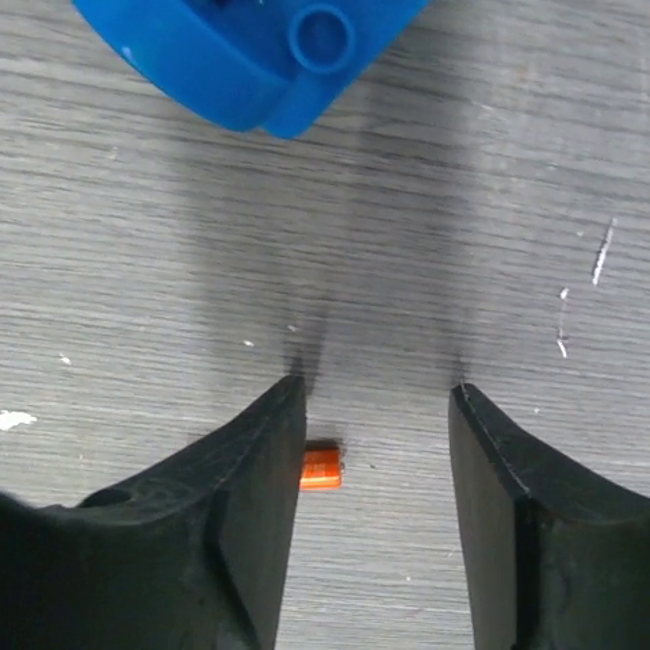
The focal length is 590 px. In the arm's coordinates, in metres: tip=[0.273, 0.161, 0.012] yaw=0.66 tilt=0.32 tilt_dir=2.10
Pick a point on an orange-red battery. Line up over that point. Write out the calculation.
Orange-red battery: pixel (322, 459)
Going straight down, the gripper lands at: (375, 385)
Error right in the image ≈ -0.015 m
Error up in the image ≈ -0.024 m
Image right, in the arm's axes = (cos(yaw), sin(yaw)) = (cos(0.66), sin(0.66)) = (0.790, 0.613)
Image up, in the arm's axes = (-sin(yaw), cos(yaw)) = (-0.613, 0.790)
Move = error right · image right + error up · image up = -0.015 · (0.790, 0.613) + (-0.024) · (-0.613, 0.790) = (0.003, -0.028) m
New position = tip + move = (0.273, 0.161) + (0.003, -0.028) = (0.276, 0.133) m
Length of the move = √(0.003² + (-0.028)²) = 0.028 m
Lined up to begin with (within 0.02 m)? 0.028 ≥ 0.02, so no
